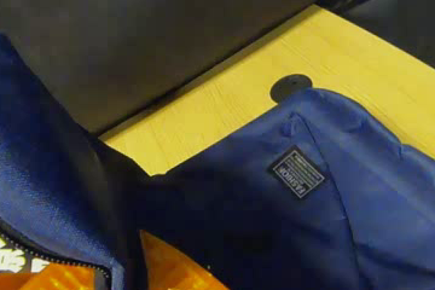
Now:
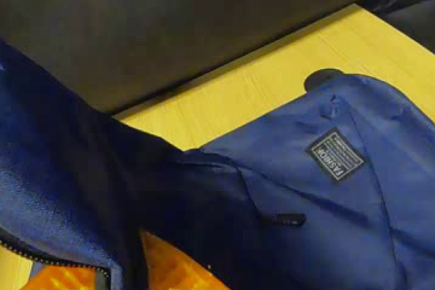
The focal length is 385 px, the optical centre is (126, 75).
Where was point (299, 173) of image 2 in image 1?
[263, 192]
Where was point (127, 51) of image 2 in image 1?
[92, 79]
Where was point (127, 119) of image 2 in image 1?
[105, 140]
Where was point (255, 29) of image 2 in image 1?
[216, 43]
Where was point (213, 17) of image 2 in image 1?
[172, 37]
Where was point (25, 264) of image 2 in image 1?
out of view
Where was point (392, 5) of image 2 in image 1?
[351, 1]
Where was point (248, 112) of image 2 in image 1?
[219, 127]
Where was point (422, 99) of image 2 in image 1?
[390, 96]
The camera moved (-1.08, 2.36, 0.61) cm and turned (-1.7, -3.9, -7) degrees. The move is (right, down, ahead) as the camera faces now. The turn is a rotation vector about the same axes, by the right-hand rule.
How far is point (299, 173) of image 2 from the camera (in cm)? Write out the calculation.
Same point in image 1: (263, 192)
Lens distortion: too large to triangulate
Depth by eye ≈ 25.6 cm
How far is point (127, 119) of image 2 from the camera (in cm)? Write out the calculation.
Same point in image 1: (105, 140)
Lens distortion: too large to triangulate
Depth by eye ≈ 55.6 cm
